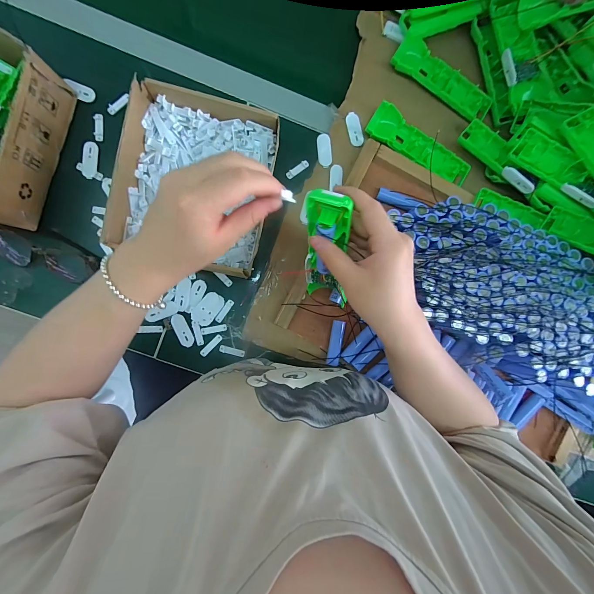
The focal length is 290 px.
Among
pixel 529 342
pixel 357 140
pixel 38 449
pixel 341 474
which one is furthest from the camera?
pixel 357 140

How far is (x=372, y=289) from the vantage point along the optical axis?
25.7 centimetres

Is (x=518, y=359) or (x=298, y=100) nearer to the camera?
(x=518, y=359)

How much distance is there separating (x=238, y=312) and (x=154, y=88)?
12.02 inches

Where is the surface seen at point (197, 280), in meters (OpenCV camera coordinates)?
(-0.144, -0.024, 0.428)

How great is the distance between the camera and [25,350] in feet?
0.89

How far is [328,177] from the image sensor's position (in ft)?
1.42

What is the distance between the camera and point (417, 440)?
0.815 feet

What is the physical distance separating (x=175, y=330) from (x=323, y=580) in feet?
1.13

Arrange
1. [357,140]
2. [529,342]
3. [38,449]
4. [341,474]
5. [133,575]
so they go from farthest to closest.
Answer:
[357,140] > [529,342] > [38,449] > [341,474] > [133,575]

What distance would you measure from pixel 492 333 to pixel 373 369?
16.1 centimetres

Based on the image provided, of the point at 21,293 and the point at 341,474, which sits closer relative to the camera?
the point at 341,474

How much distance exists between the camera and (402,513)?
186 millimetres

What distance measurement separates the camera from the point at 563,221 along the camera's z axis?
15.98 inches

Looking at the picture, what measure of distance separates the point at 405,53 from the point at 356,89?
87mm

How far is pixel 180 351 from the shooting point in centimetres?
42.7

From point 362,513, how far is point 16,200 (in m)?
0.49

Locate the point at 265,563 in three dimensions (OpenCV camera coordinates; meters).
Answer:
(-0.017, 0.144, 0.158)

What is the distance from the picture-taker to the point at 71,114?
40.6 centimetres

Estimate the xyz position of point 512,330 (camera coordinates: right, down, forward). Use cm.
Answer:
(27.6, 4.3, 37.7)

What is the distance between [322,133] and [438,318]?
12.28 inches

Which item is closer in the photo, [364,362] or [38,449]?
[38,449]

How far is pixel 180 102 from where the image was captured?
15.07 inches
